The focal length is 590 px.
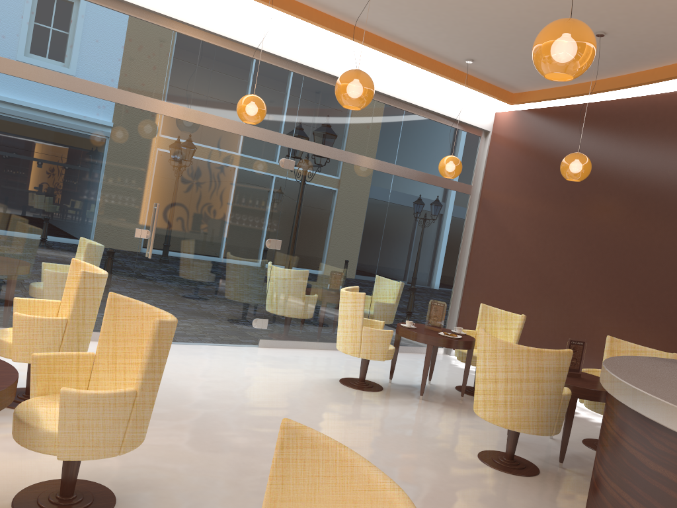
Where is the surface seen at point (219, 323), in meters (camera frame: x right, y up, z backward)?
(-1.41, -0.83, -6.98)

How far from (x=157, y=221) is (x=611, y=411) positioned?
4.89 m

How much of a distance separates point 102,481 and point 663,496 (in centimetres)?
276

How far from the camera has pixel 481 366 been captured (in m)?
4.53

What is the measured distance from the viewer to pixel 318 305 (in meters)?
7.72

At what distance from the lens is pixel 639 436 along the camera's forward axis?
2639 millimetres

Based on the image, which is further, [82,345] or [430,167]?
[430,167]

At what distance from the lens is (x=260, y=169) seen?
7026 millimetres

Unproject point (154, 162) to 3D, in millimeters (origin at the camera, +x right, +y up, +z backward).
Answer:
(-1986, 988, -6325)

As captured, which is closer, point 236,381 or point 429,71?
point 236,381

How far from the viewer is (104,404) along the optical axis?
8.66 feet

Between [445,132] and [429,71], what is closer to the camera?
[429,71]

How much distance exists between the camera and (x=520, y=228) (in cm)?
830

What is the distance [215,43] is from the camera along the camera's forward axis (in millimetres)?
6529

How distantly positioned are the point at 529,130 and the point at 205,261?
4.93m

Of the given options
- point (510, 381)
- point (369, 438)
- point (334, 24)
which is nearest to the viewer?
point (510, 381)

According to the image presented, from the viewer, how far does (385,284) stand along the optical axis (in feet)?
27.3

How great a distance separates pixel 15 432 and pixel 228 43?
5040mm

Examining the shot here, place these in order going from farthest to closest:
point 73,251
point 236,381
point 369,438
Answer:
point 73,251 > point 236,381 > point 369,438

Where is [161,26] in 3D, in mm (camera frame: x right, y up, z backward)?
(-1869, 2400, -6196)

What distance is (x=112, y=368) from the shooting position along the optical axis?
323cm

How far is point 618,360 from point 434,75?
17.6ft

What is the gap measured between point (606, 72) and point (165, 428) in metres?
6.26
